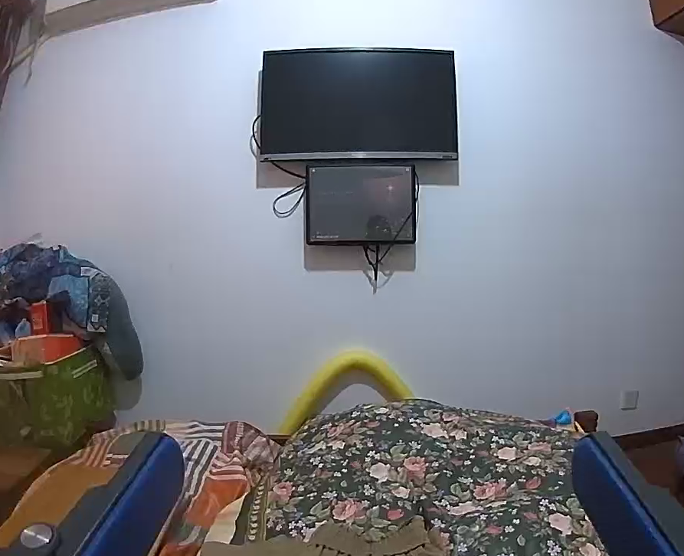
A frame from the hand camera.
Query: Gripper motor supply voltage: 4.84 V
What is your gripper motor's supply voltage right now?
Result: 4.84 V
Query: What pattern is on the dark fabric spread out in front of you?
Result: It has a floral pattern with pink and pale flowers and green leaves.
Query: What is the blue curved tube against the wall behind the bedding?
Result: The curved tube against the wall is yellow, not blue.
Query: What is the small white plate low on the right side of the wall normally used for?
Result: It looks like a wall outlet, which is normally used for plugging in electrical devices.
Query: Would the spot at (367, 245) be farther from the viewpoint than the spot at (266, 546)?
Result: Yep
